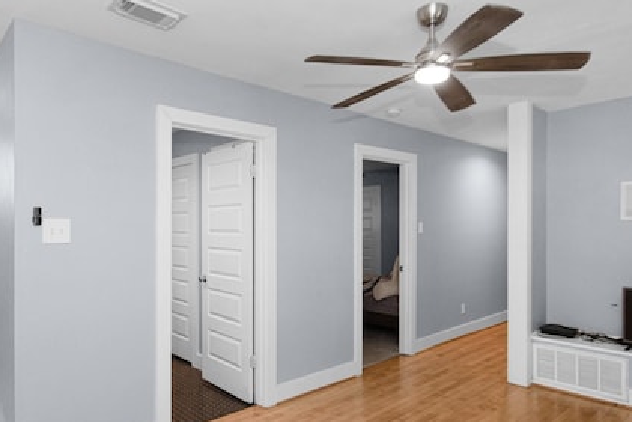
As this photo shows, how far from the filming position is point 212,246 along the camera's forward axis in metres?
4.02

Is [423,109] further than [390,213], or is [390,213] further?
[390,213]

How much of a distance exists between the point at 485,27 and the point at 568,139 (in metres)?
3.19

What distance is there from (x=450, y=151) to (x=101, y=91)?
421cm

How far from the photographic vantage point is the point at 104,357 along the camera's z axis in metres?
2.58

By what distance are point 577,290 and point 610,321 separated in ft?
1.23

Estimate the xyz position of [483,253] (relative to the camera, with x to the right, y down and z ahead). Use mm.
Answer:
(2304, 601, 6127)

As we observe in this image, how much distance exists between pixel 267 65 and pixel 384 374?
121 inches

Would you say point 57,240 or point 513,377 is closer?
point 57,240

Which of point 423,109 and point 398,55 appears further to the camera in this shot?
point 423,109

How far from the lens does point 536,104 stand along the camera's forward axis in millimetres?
4268

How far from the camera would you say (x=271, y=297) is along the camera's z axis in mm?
3525

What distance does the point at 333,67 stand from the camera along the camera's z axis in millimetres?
3120

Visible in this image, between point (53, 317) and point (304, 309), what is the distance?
2001 millimetres

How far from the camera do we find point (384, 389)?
3.87 m

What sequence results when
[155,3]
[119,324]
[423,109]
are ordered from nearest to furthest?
1. [155,3]
2. [119,324]
3. [423,109]

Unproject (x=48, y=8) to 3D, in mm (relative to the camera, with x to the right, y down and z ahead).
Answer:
(-1402, -1059, 2230)

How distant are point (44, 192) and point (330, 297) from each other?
251 cm

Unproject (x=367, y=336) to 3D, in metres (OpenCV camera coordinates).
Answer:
(0.67, 1.66, 5.72)

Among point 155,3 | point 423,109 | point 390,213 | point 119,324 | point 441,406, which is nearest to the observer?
point 155,3

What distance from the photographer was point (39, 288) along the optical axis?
235 cm

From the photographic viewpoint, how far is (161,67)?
291 centimetres

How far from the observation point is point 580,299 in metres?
4.33
